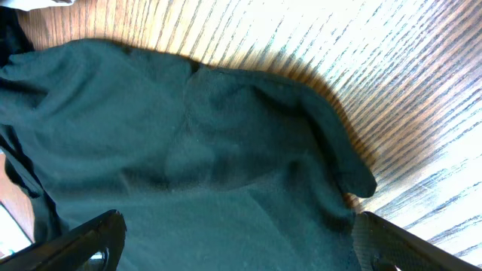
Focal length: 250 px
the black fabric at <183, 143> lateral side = left
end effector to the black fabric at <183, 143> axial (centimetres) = 8
